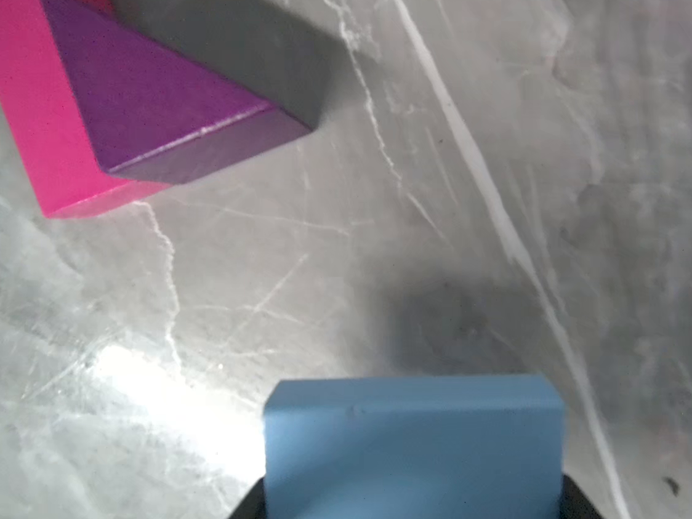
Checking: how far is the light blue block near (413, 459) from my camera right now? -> About 80 millimetres
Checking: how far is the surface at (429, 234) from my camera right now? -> About 119 millimetres
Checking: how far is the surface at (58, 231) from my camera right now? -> About 134 millimetres
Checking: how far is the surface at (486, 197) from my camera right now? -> About 116 millimetres
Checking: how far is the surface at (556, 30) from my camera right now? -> About 110 millimetres
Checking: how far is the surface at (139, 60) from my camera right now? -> About 98 millimetres
